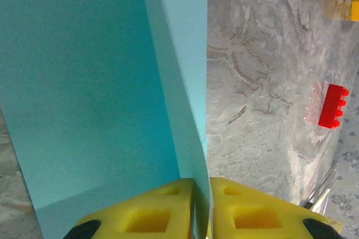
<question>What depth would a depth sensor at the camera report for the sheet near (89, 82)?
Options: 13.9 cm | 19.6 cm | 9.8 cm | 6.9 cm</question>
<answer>9.8 cm</answer>
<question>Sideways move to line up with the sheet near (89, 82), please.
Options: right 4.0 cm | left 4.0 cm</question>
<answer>left 4.0 cm</answer>
